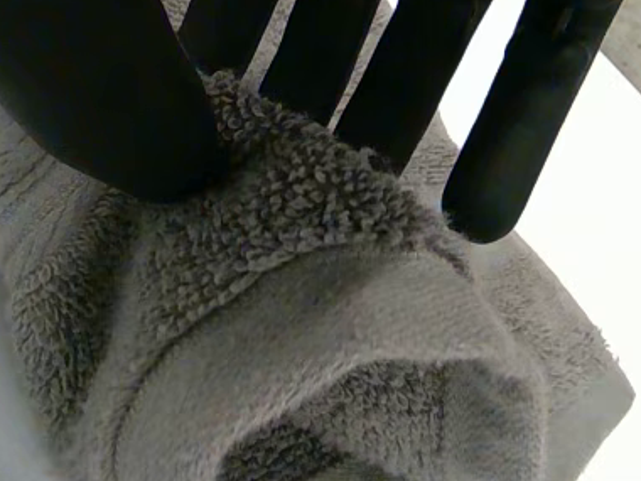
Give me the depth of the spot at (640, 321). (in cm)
30.4
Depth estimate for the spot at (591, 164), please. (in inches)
15.3
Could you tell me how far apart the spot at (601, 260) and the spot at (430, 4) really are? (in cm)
21.7
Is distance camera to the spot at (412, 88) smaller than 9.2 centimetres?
no
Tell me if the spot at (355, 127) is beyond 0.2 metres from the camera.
no
